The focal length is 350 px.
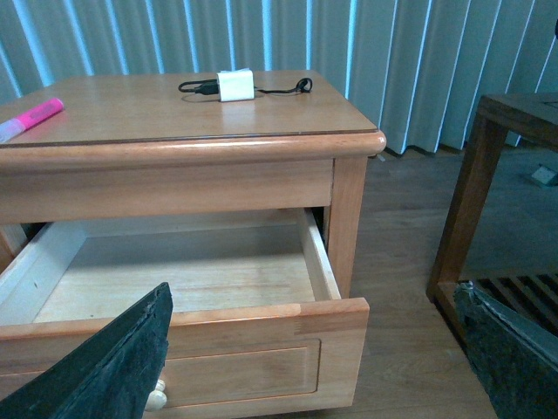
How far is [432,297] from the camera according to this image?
0.809m

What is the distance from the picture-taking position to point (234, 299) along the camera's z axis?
17.22 inches

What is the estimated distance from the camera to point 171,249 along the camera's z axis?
528 mm

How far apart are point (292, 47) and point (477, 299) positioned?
4.614ft

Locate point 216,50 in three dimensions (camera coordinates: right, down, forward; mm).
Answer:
(-239, -620, 1309)

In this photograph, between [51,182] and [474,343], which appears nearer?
[474,343]

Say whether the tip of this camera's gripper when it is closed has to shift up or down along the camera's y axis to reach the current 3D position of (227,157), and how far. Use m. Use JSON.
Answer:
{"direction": "up", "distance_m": 0.080}

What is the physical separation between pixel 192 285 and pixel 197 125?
8.28 inches

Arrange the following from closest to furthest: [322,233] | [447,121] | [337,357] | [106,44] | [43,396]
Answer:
1. [43,396]
2. [337,357]
3. [322,233]
4. [106,44]
5. [447,121]

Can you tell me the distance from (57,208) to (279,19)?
1176 mm

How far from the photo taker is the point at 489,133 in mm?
593

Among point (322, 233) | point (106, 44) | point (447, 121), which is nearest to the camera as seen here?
point (322, 233)

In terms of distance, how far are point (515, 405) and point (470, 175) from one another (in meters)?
0.646

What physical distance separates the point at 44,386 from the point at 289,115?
0.381 meters

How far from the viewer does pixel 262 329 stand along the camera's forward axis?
10.98 inches

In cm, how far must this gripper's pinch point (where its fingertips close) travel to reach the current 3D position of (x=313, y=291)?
35.0

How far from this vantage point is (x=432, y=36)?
1350mm

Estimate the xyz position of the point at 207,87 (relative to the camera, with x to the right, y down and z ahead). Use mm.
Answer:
(-99, -175, 479)

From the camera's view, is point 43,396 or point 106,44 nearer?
point 43,396

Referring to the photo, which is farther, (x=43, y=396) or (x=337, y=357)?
(x=337, y=357)

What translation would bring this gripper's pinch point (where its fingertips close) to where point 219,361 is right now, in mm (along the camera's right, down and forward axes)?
(-59, 103, 193)

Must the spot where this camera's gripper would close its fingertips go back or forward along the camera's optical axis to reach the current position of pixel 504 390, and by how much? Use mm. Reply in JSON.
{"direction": "back", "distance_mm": 21}

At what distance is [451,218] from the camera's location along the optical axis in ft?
2.311

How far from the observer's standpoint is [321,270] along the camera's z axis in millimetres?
380

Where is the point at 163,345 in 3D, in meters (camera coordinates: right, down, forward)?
(-0.032, 0.036, 0.095)

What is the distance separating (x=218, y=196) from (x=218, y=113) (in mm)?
113

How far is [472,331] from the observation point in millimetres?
90
